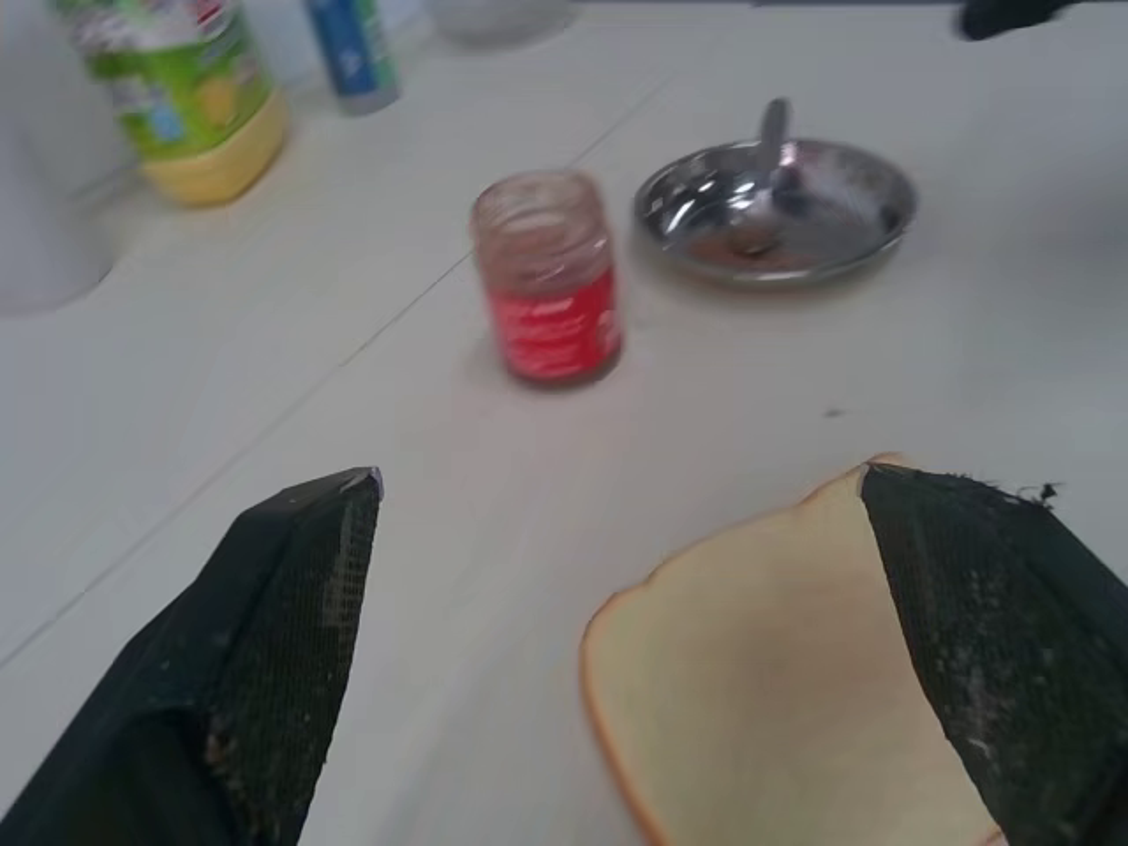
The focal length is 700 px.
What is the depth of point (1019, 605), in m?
0.07
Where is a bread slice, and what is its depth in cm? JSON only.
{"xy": [727, 630], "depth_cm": 21.7}
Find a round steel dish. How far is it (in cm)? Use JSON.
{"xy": [843, 203], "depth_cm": 37.7}
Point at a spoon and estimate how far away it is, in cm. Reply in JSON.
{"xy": [753, 228], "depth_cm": 38.3}
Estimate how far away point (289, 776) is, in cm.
6.8
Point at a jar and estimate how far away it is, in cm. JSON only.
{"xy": [538, 224], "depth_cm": 26.9}
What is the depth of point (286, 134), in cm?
57.3
